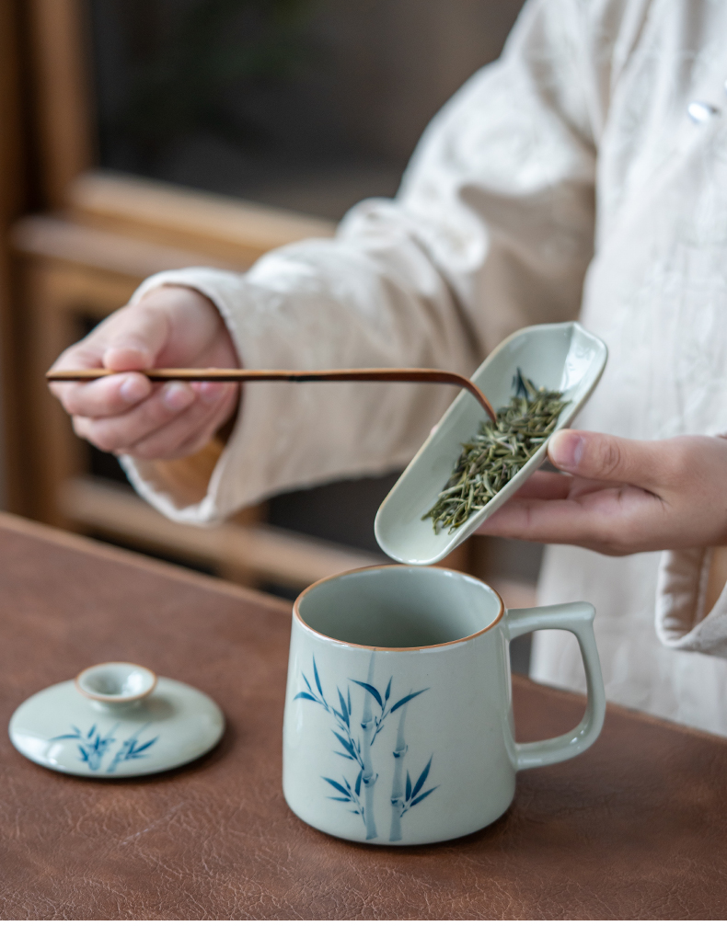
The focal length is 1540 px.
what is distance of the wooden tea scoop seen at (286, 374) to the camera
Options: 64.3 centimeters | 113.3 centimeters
64.3 centimeters

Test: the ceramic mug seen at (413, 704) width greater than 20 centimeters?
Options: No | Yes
No

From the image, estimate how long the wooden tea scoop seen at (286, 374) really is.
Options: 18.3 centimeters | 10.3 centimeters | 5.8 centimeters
18.3 centimeters

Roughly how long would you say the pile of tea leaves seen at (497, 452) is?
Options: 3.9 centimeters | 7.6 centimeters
7.6 centimeters

